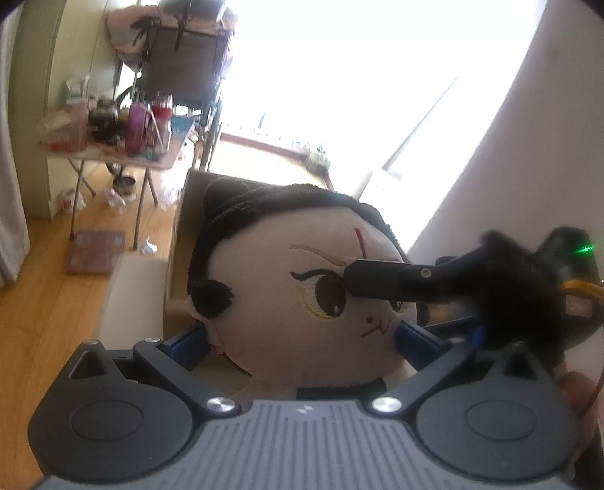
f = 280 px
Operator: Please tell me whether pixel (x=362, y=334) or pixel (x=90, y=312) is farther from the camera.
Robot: pixel (x=90, y=312)
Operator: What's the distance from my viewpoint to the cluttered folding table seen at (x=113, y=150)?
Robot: 70 cm
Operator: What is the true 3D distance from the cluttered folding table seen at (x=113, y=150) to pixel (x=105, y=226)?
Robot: 49 cm
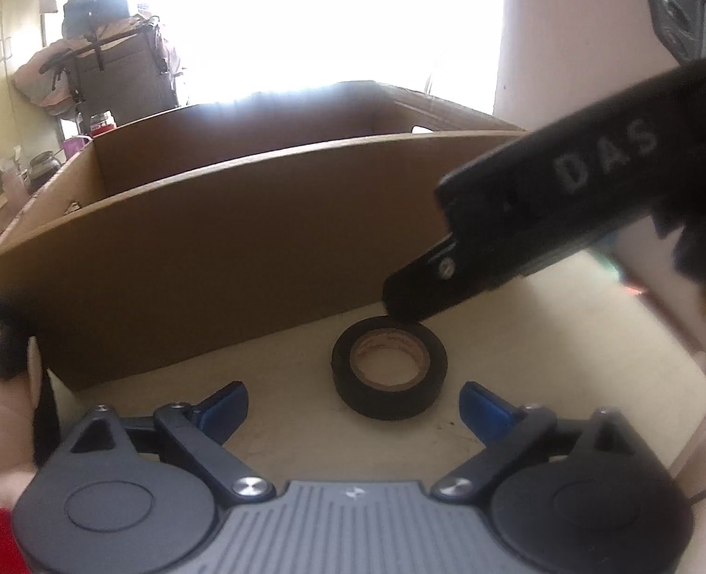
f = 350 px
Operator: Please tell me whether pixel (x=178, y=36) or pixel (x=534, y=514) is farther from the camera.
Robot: pixel (x=178, y=36)
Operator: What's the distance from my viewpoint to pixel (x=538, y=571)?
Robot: 3 cm
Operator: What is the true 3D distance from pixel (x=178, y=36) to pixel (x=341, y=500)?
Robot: 149 cm
